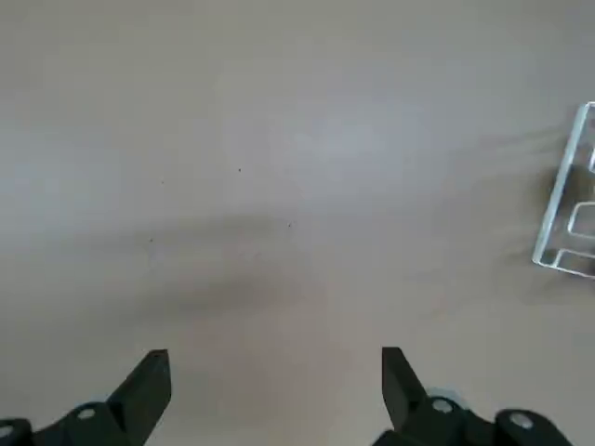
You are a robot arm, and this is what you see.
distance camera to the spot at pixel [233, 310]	0.510 m
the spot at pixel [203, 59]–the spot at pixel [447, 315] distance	0.491 m
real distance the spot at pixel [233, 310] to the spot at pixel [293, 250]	0.121 m
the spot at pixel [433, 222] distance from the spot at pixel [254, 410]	0.377 m
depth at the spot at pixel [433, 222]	0.502 m
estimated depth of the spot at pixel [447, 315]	0.518 m
